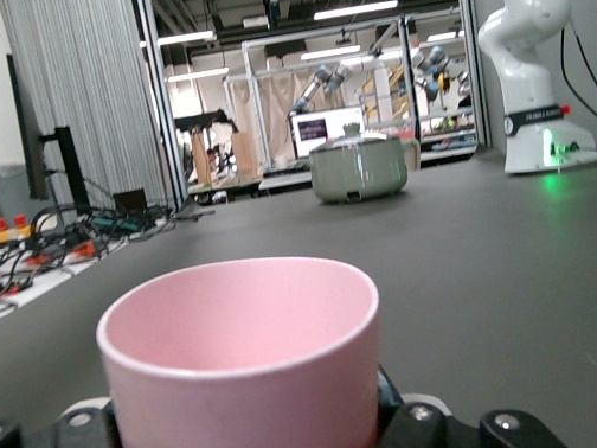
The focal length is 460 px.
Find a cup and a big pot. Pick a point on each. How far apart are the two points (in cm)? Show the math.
Cup: pixel (290, 394), depth ≈ 8.6 cm
Big pot: pixel (361, 166), depth ≈ 109.2 cm
Gap across the image ≈ 21.7 cm
Depth gap = 109.2 - 8.6 = 100.6 cm
Total distance = √(gap across the image² + depth gap²) = √(21.7² + 100.6²) = 102.9 cm
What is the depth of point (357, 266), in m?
0.538
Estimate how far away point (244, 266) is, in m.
0.148
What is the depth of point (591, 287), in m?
0.356
